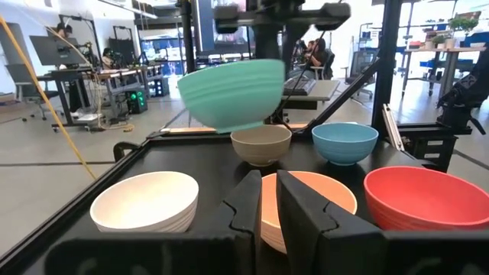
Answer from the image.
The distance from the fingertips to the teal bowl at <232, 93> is 8 in.
